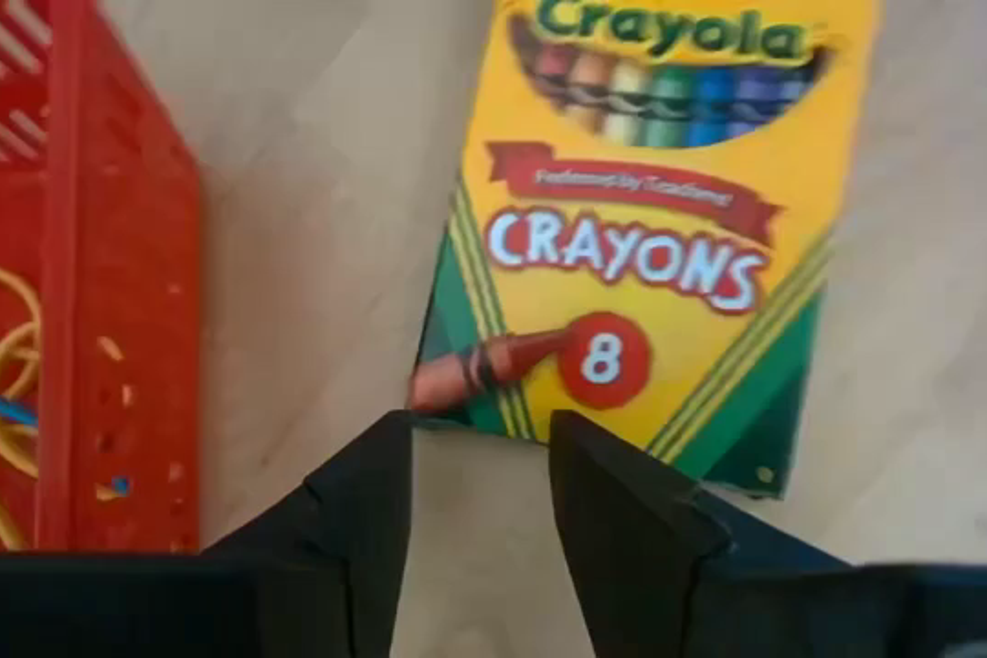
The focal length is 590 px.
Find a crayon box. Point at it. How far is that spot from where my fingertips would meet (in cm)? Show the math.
Where the fingertips would meet: at (478, 438), depth ≈ 11.0 cm
Crayon box: at (657, 163), depth ≈ 11.1 cm
Ahead = object depth - fingertip depth = 11.1 - 11.0 = 0.1 cm
Right of the fingertips ≈ 3.4 cm
Down from the fingertips ≈ -5.1 cm
Total distance = sqrt(ahead^2 + right^2 + down^2) = sqrt(0.1^2 + 3.4^2 + (-5.1)^2) = 6.1 cm
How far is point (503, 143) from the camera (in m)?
0.117
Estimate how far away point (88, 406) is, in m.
0.081
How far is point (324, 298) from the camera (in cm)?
13.0
